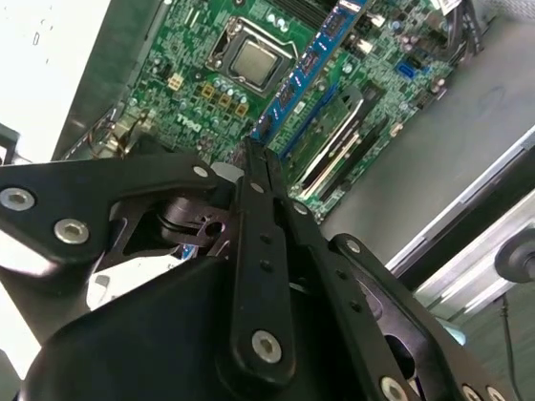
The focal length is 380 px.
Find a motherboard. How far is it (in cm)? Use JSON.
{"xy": [243, 28], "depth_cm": 32.9}
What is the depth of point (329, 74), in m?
0.346
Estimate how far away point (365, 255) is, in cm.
12.3
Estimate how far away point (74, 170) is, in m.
0.090
